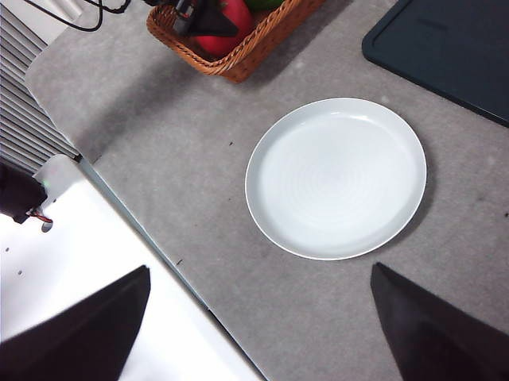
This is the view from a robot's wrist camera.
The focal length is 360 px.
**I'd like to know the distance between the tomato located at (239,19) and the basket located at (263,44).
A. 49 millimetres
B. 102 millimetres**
A. 49 millimetres

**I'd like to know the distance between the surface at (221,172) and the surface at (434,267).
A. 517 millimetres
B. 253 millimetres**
B. 253 millimetres

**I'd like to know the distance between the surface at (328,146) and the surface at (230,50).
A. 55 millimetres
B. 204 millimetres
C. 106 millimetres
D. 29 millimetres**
B. 204 millimetres

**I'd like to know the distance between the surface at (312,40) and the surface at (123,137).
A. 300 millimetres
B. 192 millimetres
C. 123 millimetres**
A. 300 millimetres

